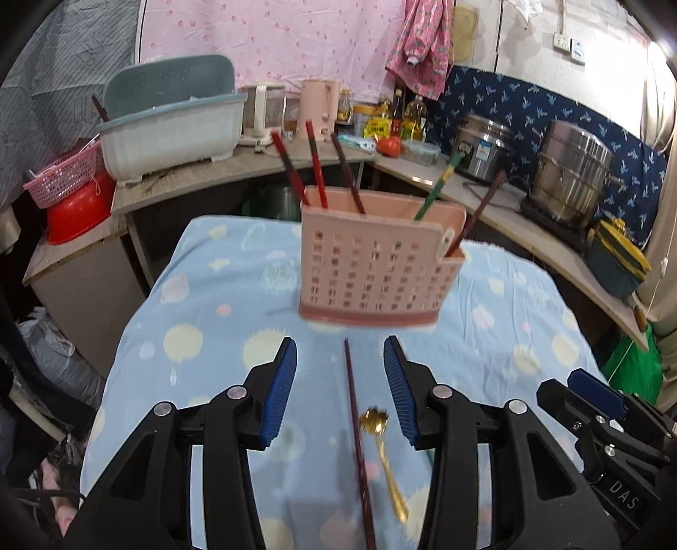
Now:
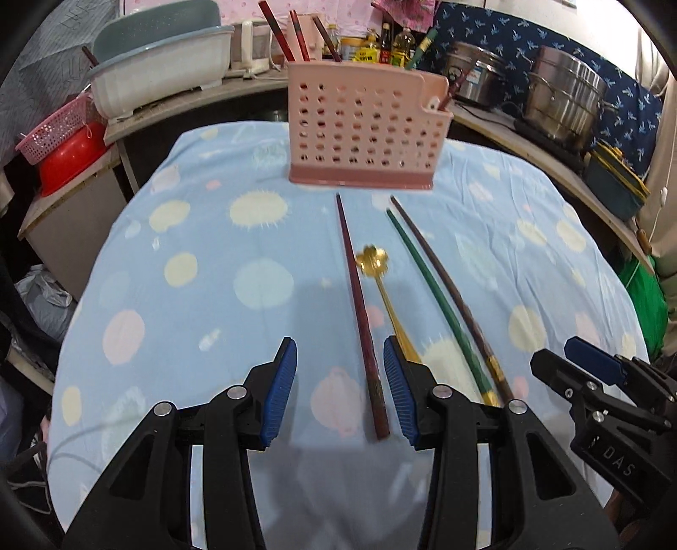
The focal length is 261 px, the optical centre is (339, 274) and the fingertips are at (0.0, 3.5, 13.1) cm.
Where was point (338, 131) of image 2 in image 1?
[350, 279]
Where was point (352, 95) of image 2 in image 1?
[366, 248]
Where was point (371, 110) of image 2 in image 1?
[384, 261]
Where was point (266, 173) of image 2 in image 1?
[276, 300]
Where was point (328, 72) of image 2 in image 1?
[344, 225]
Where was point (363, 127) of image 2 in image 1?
[375, 277]
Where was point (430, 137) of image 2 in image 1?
[441, 282]
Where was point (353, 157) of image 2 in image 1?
[363, 302]
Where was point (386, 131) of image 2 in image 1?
[399, 279]
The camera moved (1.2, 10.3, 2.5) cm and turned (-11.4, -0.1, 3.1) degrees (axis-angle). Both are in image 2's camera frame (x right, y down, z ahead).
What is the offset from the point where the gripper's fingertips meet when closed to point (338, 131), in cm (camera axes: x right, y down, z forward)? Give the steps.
In image 1: (350, 279)
Lens distortion: too large to triangulate
Depth by eye ≈ 24.8 cm
Right of the camera ≈ -0.1 cm
Down from the camera ≈ -15.2 cm
From the fingertips = (right, down, depth) - fingertips = (-0.1, -15.2, 24.8) - (0.0, 3.5, 13.1) = (-0.1, -18.7, 11.7) cm
If I closed now, would that point be between the fingertips? no
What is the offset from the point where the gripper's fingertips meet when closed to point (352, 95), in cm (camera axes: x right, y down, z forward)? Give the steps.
In image 1: (366, 248)
Lens distortion: too large to triangulate
Depth by eye ≈ 21.5 cm
Right of the camera ≈ 1.3 cm
Down from the camera ≈ -17.8 cm
From the fingertips = (right, down, depth) - fingertips = (1.3, -17.8, 21.5) - (0.0, 3.5, 13.1) = (1.3, -21.3, 8.4) cm
If I closed now, would that point be between the fingertips? no
